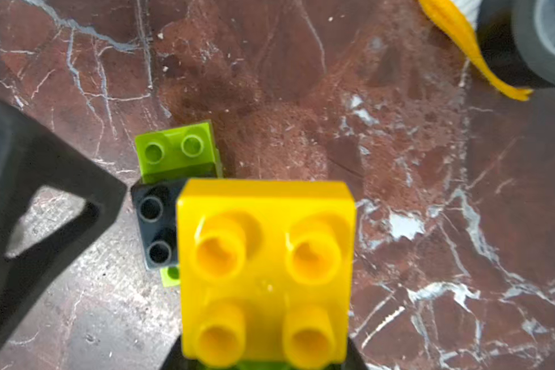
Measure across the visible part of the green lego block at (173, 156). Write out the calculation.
Actual size ≈ 3.2 cm
Endpoints: (139, 163), (216, 148)
Apparent size = sqrt((216 - 139)^2 + (163 - 148)^2) = 78 px
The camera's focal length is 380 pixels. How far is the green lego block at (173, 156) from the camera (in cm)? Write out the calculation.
Distance from the camera = focal length * actual size / apparent size = 380 * 3.2 / 78 = 15.6 cm
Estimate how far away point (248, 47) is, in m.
0.198
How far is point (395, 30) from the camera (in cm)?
20.3
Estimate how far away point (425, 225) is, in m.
0.214
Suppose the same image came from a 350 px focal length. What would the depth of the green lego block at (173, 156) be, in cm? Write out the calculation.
Distance from the camera = focal length * actual size / apparent size = 350 * 3.2 / 78 = 14.4 cm
